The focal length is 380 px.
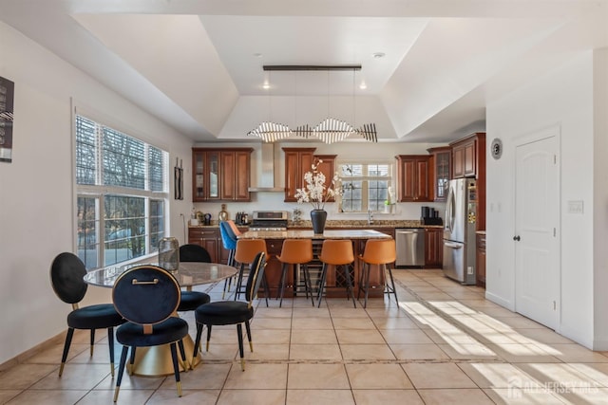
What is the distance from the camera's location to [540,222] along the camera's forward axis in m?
4.18

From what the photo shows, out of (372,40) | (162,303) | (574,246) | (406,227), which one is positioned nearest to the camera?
(162,303)

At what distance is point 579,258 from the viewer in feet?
11.8

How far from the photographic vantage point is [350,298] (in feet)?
17.5

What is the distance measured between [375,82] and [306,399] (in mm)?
5217

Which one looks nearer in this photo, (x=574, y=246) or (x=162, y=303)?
(x=162, y=303)

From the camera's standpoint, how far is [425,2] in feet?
8.82

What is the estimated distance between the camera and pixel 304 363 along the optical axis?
3.15 meters

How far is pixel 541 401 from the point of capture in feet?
8.36

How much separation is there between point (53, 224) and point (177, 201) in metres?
3.67

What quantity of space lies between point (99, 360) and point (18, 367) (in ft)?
1.90

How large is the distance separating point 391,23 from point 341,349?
351 centimetres

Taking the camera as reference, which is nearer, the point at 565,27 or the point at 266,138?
the point at 565,27

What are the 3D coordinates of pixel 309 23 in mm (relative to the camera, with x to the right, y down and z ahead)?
(59, -2037, 4316)

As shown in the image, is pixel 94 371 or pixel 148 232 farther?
pixel 148 232

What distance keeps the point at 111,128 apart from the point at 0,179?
6.12ft

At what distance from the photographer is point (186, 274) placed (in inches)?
123

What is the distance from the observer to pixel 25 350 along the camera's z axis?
3.19 m

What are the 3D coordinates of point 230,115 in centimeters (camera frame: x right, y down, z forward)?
(-146, -174, 756)

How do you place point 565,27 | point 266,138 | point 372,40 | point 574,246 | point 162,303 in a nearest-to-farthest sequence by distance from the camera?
point 162,303, point 565,27, point 574,246, point 372,40, point 266,138

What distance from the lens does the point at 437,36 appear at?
14.1 feet

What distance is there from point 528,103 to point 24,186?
5.17 metres

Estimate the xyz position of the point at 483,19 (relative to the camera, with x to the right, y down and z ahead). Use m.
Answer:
(1.69, -1.73, 3.59)
